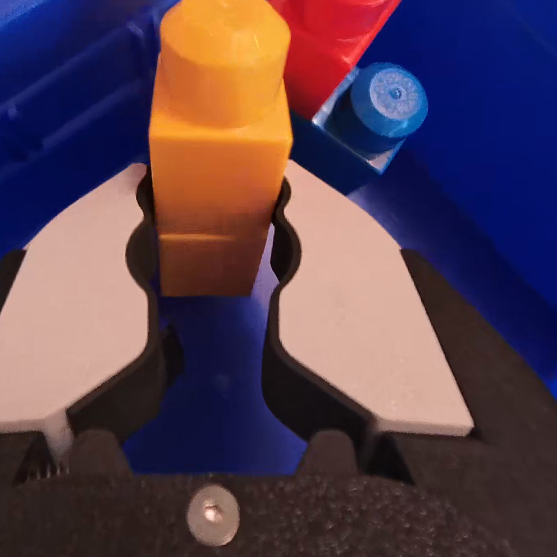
Input: In this picture, how far from the camera is the spot at 492,377? I need it in inches.
Output: 3 inches from the camera.
Input: In this picture, how far from the camera is the spot at 167,309? I need it in inches.
Output: 7 inches from the camera.
Input: In this picture, how far from the camera is the spot at 204,83? I need it in inches.
Output: 3 inches from the camera.
Input: In this picture, how far from the camera is the spot at 446,82? I need it in inches.
Output: 7 inches from the camera.
Input: In this picture, how far from the camera is the spot at 427,73? I need it in inches.
Output: 7 inches from the camera.
Input: In this picture, how far from the camera is the spot at 210,310? I need it in inches.
Output: 7 inches from the camera.
Input: Report the depth value at the spot at 258,435. I need it in inches.
Output: Roughly 7 inches from the viewpoint.
